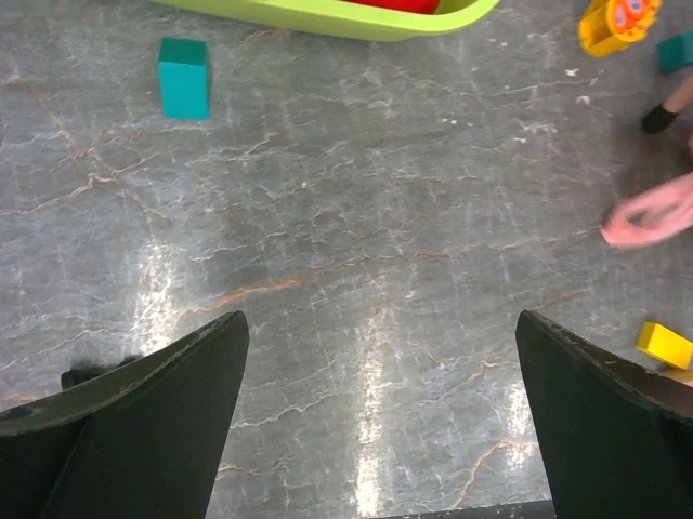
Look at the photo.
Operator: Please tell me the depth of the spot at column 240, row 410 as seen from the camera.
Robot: roughly 0.309m
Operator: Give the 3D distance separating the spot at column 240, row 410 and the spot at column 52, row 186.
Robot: roughly 0.174m
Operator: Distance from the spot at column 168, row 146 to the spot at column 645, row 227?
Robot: roughly 0.346m
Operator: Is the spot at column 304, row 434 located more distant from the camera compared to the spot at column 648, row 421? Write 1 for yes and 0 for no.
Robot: 1
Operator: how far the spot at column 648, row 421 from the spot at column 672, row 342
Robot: roughly 0.390m
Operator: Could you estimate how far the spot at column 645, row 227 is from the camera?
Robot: roughly 0.342m
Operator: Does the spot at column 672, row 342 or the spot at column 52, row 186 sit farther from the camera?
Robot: the spot at column 672, row 342
